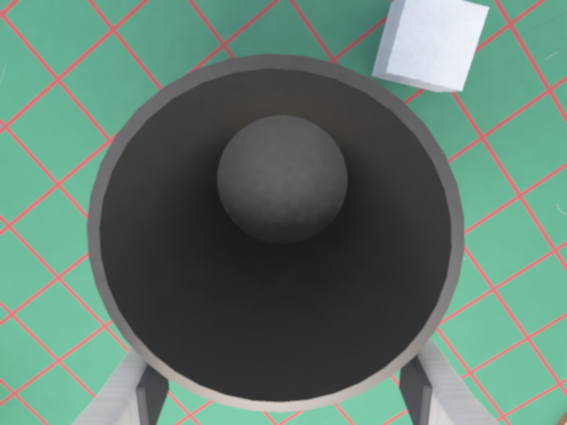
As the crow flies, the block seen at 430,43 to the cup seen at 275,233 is 3.8 inches.
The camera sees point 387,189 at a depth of 5.5 inches.
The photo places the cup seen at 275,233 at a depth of 7.7 inches.
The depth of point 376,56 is 7.0 inches.
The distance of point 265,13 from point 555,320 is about 7.6 inches.
